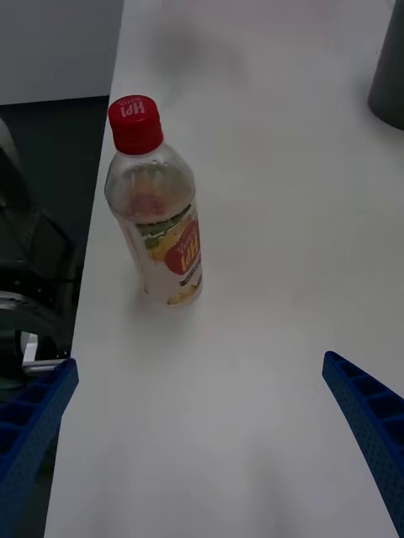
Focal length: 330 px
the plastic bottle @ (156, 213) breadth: 6.1 centimetres.
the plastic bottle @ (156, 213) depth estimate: 23.1 centimetres.
